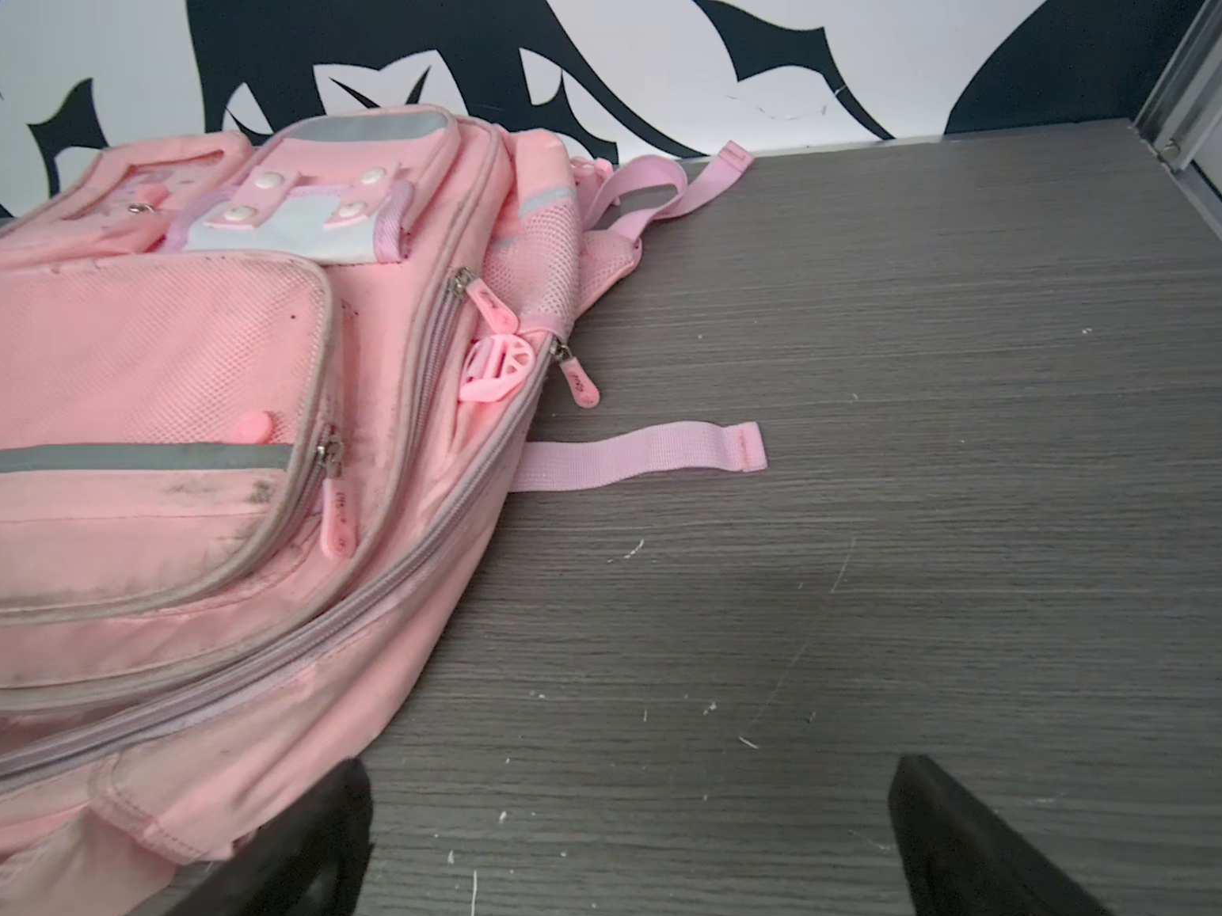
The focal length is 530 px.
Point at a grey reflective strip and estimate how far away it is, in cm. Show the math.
Location: (561, 192)
Edges: (519, 210), (574, 188)
Size in the image = √((574 − 519)² + (210 − 188)²) = 59 px
Actual size ≈ 3.3 cm
Depth = focal length × actual size / size in the image = 530 × 3.3 / 59 = 29.6 cm
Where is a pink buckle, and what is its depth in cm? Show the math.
Location: (498, 361)
Edges: (491, 402), (504, 334)
Size in the image = √((504 − 491)² + (402 − 334)²) = 69 px
Actual size ≈ 3.4 cm
Depth = focal length × actual size / size in the image = 530 × 3.4 / 69 = 26.1 cm
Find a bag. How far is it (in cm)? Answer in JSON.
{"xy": [229, 364], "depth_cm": 21.9}
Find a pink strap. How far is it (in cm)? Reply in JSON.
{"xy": [561, 466], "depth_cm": 27.3}
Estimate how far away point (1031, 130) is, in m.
0.394
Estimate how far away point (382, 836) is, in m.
0.200
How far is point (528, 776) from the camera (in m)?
0.204
